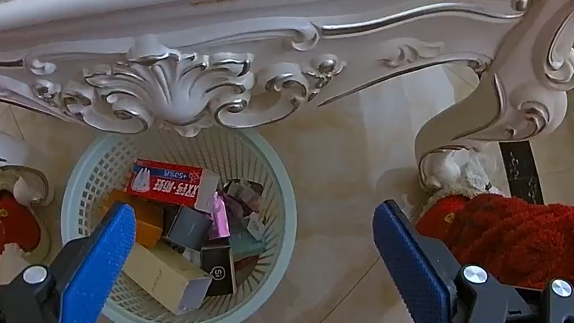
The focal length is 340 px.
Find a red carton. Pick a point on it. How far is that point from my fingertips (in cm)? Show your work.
Where the fingertips would meet: pixel (258, 206), depth ≈ 12.9 cm
Red carton: pixel (166, 180), depth ≈ 37.3 cm
Forward = object depth − fingertip depth = 37.3 − 12.9 = 24.4 cm
Right of the fingertips ≈ -10.3 cm
Down from the fingertips ≈ 4.0 cm
Straight-line distance = √(forward² + right² + down²) = √(24.4² + (-10.3)² + 4.0²) = 26.8 cm
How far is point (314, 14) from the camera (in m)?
0.20
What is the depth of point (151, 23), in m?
0.18
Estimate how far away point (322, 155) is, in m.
0.59
